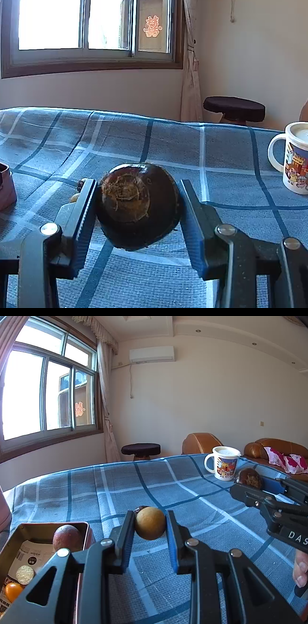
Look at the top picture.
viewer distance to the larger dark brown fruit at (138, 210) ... 9.5 centimetres.
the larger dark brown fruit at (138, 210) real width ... 3.9 centimetres.
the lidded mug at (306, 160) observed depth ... 26.8 centimetres.
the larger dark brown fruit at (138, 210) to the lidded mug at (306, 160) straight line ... 30.6 centimetres.
